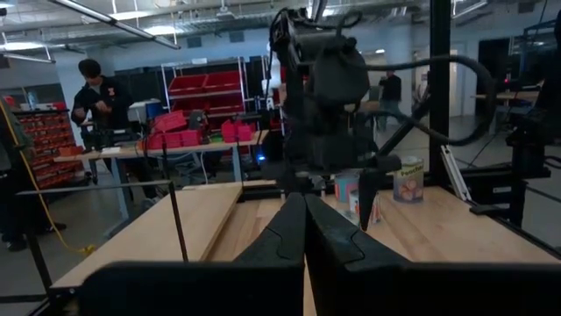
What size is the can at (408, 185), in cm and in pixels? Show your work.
True span ≈ 10.8 cm
Endpoints: (408, 156), (408, 202)
Span in the image = 202 − 156 = 46 px
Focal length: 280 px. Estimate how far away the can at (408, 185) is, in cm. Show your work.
Distance = focal length × true span / span in the image = 280 × 10.8 / 46 = 65.7 cm
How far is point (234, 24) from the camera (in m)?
4.356
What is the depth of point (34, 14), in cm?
391.7
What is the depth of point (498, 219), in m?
0.547
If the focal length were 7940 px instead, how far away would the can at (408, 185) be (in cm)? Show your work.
Distance = focal length × true span / span in the image = 7940 × 10.8 / 46 = 1864.2 cm
